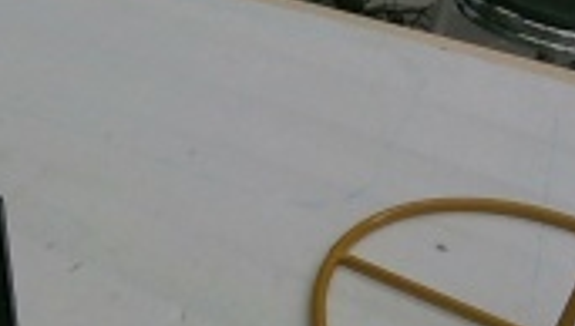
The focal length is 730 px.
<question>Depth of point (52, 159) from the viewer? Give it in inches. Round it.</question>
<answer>12 in</answer>
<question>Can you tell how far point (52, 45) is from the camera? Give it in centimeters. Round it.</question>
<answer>39 cm</answer>
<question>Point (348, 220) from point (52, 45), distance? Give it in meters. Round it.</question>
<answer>0.20 m</answer>
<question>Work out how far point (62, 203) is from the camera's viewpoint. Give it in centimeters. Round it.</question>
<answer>27 cm</answer>
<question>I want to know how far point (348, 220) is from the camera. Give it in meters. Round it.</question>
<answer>0.29 m</answer>
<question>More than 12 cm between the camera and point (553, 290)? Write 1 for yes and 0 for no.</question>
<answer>1</answer>
